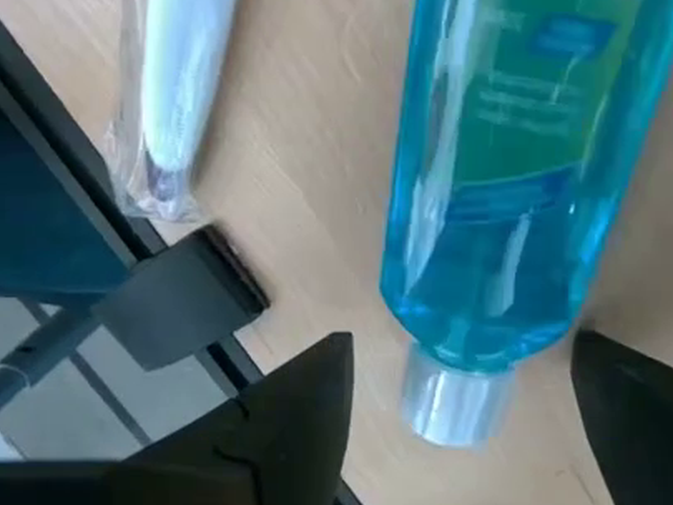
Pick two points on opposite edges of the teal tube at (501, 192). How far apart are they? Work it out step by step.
True span: about 3.6 cm
Opposite edges: (393, 179), (618, 208)
Apparent span = sqrt((618 - 393)^2 + (208 - 179)^2) = 227 px
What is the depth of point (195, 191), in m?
0.121
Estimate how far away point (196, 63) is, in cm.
9.5
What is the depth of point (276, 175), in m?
0.112
